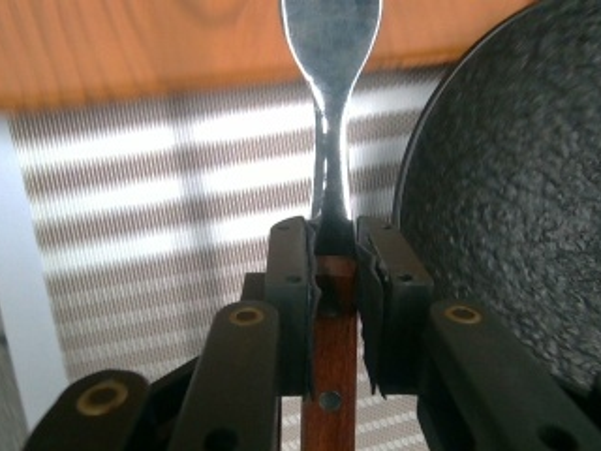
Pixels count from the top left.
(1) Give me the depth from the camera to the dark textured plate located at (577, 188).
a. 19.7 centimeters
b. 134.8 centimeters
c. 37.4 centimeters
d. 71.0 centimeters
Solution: a.
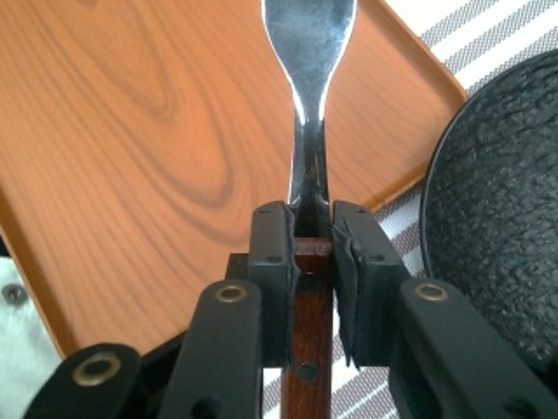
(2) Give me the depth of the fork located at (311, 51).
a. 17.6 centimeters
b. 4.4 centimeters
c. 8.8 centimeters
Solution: c.
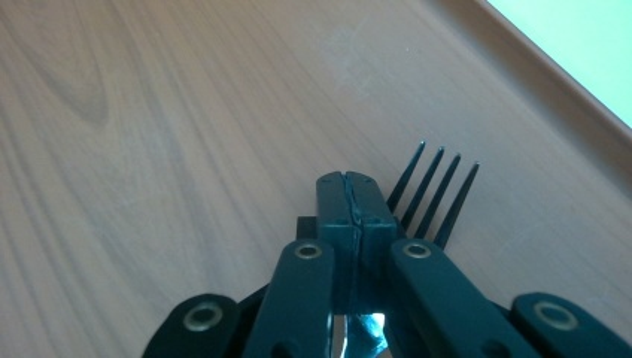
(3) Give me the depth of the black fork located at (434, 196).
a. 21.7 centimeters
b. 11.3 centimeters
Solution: b.
